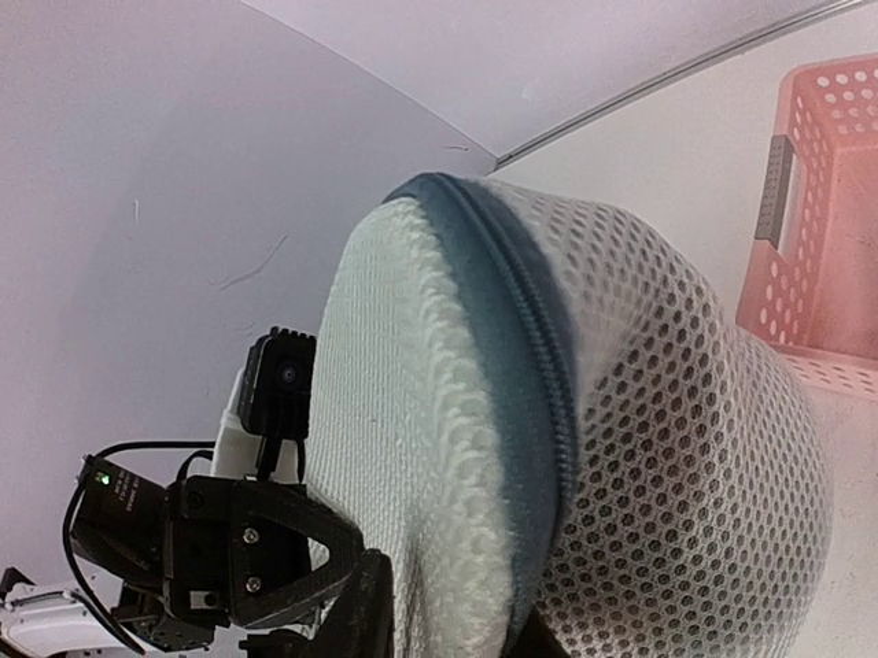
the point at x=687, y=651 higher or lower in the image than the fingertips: lower
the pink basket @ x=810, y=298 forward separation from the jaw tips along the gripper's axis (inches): 6.4
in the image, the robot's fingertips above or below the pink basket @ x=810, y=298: below
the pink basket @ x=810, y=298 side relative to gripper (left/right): right
